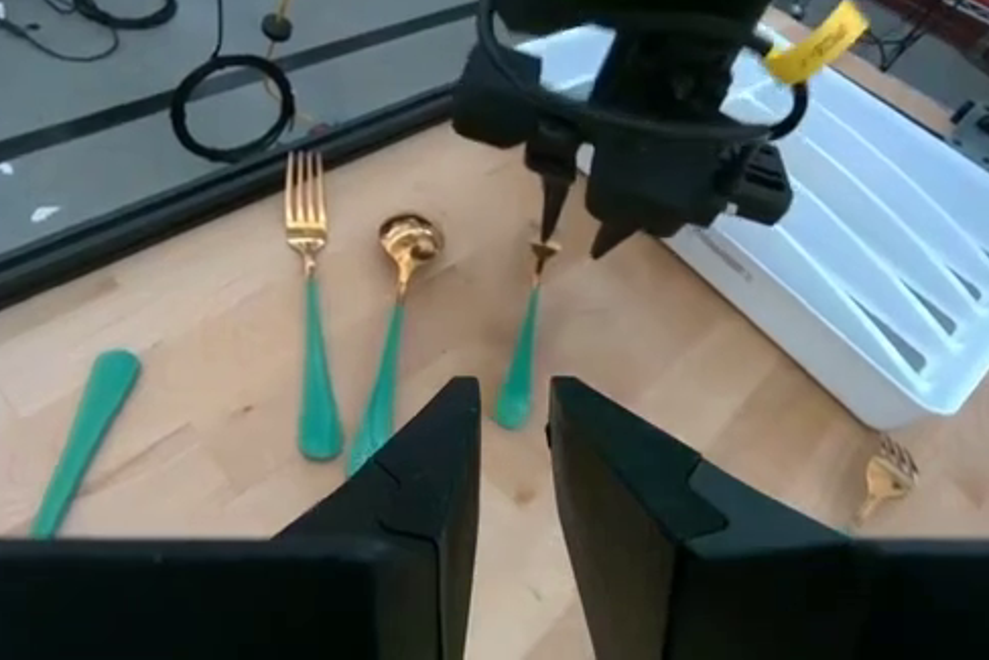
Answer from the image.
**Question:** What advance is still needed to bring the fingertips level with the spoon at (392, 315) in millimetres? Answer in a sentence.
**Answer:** In the pointing direction, the distance still to close between the jaws and the spoon at (392, 315) is 268 mm.

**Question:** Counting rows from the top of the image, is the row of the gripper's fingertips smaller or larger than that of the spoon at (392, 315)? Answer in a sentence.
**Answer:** The row number is larger for the gripper's fingertips.

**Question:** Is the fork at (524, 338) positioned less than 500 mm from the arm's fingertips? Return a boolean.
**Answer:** True

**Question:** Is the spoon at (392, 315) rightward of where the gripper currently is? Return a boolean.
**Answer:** False

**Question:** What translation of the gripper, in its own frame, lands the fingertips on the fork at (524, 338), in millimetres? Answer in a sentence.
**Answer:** The fingertips will meet the fork at (524, 338) after a gripper-frame move of 32 mm right, 103 mm down and 275 mm forward.

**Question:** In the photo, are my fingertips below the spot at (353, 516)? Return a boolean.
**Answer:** False.

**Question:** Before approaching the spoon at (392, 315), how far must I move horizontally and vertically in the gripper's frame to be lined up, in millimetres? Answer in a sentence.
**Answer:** Aligning the claw with the spoon at (392, 315) in gripper coordinates takes 48 mm left and 86 mm down.

